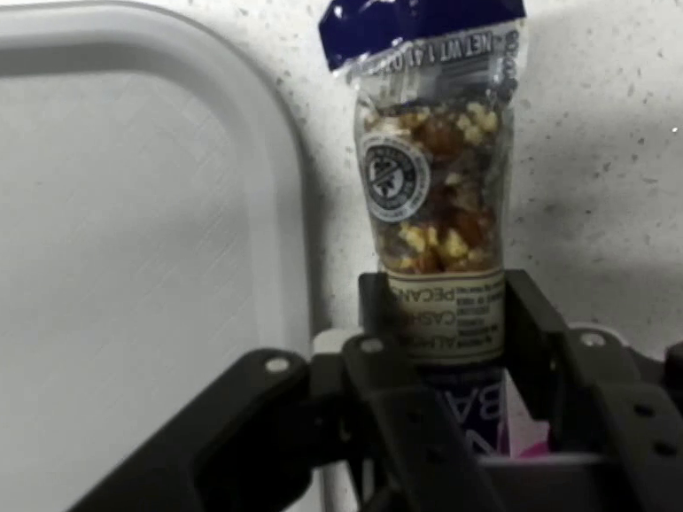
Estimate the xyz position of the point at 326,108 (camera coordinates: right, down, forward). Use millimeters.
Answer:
(-5, -48, 209)

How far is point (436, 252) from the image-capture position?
0.483 feet

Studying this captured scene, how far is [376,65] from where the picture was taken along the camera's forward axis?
0.14m

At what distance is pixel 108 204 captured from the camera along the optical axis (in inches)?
8.51

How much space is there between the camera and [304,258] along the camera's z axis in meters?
0.21

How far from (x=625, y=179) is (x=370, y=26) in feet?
0.40

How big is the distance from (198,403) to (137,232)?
123mm

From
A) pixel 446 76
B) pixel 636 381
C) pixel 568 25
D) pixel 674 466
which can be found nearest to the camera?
pixel 674 466

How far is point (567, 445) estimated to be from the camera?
4.78 inches

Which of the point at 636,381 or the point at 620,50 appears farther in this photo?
the point at 620,50

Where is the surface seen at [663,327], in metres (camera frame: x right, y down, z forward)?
(0.114, 0.025, 0.232)

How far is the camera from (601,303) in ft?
0.75

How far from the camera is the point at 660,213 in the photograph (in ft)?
0.72

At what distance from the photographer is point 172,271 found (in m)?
0.22

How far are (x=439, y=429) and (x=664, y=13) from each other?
168 mm

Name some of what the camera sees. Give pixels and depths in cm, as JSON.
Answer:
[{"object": "nut bar", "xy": [437, 173], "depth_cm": 14.1}]

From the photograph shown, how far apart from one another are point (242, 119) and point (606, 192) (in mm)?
122

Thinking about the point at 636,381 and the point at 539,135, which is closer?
the point at 636,381
